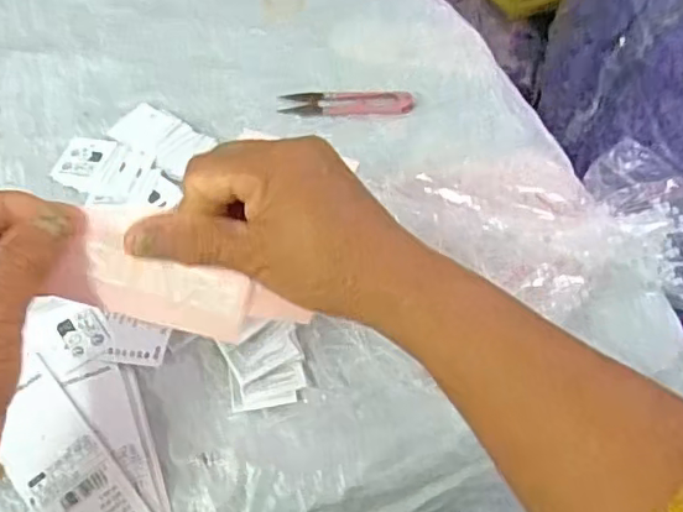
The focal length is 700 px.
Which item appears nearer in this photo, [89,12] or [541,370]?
[541,370]

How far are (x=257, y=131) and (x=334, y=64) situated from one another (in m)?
0.09

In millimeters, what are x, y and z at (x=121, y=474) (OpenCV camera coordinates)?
(-121, 120, 380)

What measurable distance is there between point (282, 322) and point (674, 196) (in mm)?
281

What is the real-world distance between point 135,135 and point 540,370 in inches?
14.47

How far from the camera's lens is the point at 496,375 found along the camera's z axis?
287mm

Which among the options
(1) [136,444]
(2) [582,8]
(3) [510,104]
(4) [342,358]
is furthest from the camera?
(2) [582,8]

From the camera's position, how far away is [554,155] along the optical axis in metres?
0.54

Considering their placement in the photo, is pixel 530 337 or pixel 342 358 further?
pixel 342 358

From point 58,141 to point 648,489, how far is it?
0.46 meters

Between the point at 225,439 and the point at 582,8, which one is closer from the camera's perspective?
the point at 225,439

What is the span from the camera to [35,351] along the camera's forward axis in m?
0.42

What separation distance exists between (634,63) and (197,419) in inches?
28.88

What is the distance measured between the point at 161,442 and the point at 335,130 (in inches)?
10.49

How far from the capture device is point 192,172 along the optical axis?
0.32 metres

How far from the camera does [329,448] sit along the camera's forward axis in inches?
15.84

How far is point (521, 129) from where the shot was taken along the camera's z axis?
21.55 inches

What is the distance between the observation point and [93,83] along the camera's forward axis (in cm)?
56.1

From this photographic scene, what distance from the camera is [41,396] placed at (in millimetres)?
405

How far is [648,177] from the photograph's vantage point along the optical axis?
50.0 cm

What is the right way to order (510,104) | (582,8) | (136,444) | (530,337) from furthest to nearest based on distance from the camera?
(582,8) → (510,104) → (136,444) → (530,337)

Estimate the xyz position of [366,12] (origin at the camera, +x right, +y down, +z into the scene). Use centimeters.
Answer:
(2.2, -21.3, 61.4)

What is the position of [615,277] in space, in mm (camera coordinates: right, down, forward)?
(173, 14, 456)
